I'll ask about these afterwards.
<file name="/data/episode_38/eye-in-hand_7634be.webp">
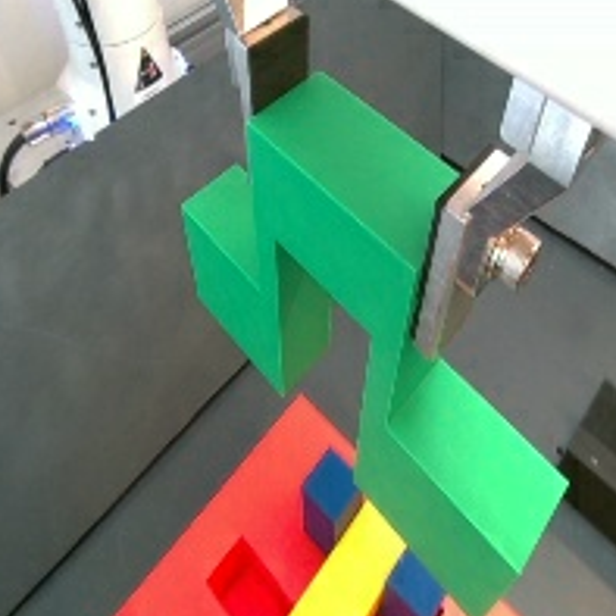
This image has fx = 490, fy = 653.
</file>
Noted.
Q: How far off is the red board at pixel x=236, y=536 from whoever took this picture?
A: Approximately 0.358 meters.
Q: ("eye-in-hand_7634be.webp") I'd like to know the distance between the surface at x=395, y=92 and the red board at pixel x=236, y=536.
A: Approximately 0.444 meters.
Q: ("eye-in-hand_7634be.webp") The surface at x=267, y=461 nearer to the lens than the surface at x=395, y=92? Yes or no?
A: Yes.
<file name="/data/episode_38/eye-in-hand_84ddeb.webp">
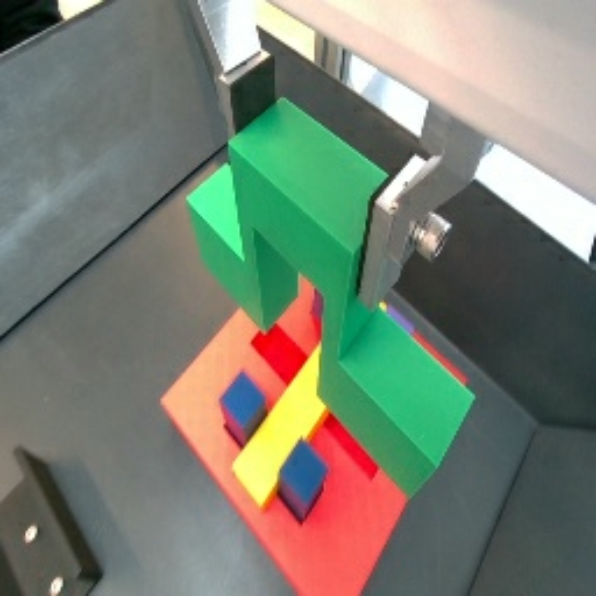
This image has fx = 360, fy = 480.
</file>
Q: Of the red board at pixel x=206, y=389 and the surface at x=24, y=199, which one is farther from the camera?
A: The surface at x=24, y=199.
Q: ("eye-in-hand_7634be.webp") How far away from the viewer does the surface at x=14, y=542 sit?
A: Approximately 0.386 meters.
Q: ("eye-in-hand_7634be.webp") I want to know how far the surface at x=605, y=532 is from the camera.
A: Approximately 0.398 meters.
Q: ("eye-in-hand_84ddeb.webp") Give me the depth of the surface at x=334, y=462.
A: Approximately 0.352 meters.
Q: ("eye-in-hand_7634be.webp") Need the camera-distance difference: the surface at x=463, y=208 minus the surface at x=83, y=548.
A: Approximately -0.303 meters.
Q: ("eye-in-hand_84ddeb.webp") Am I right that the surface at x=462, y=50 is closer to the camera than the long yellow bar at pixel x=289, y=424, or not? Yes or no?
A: Yes.
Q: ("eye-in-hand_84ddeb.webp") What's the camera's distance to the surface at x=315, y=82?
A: Approximately 0.449 meters.
